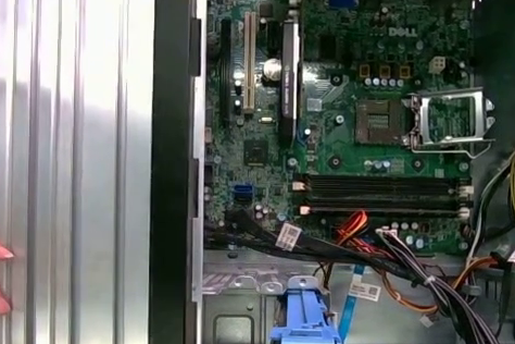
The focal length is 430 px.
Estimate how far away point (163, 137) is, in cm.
22.3
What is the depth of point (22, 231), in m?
0.388
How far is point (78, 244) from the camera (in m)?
0.390
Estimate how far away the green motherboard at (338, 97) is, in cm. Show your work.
Physical size ≈ 19.5 cm
Edge pixels: (336, 224), (340, 8)
Size in pixels = √((340 − 336)² + (224 − 8)²) = 216 px
Depth = focal length × physical size ÷ size in pixels = 430 × 19.5 ÷ 216 = 38.8 cm
